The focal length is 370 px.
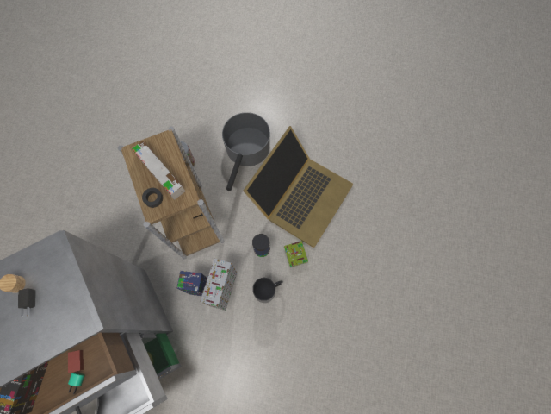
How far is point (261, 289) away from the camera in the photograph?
1.429 meters

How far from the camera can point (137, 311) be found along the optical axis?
110.2 centimetres

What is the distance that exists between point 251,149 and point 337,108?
1.468 feet

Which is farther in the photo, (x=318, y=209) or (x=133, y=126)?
(x=133, y=126)

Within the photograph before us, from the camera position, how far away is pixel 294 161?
5.038 ft

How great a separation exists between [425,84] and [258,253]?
1130mm

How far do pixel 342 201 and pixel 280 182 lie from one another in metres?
0.272

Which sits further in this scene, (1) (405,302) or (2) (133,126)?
(2) (133,126)

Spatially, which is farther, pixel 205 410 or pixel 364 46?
pixel 364 46

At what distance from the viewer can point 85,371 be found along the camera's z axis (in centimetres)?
92.3

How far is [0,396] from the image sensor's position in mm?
826

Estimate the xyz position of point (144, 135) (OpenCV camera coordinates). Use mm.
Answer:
(-588, -318, 1653)

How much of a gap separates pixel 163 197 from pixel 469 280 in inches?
46.91

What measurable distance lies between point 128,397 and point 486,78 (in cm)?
196.0

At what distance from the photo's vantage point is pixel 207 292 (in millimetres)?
1223

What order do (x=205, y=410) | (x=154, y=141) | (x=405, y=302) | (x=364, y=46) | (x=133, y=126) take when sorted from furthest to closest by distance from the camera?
1. (x=364, y=46)
2. (x=133, y=126)
3. (x=405, y=302)
4. (x=205, y=410)
5. (x=154, y=141)

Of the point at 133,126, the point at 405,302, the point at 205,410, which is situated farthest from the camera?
the point at 133,126

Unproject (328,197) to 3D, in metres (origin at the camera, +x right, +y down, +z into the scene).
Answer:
(0.222, -0.041, 1.546)

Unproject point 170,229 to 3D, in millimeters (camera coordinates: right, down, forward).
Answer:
(-358, 78, 1262)

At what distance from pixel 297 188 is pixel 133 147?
707mm

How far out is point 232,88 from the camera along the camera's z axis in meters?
1.736

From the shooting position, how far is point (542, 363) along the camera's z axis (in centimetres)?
134.7

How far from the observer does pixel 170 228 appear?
4.143 ft
